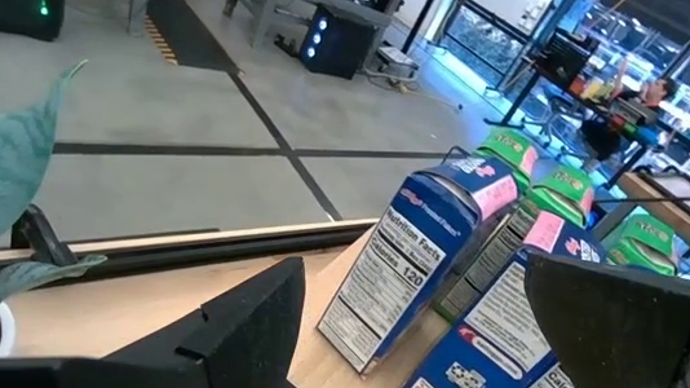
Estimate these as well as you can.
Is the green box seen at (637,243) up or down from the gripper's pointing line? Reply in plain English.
It's down.

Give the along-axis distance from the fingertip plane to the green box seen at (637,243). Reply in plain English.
The green box seen at (637,243): 5.2 in.

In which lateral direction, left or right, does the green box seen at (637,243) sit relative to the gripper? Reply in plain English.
From what I can see, right.

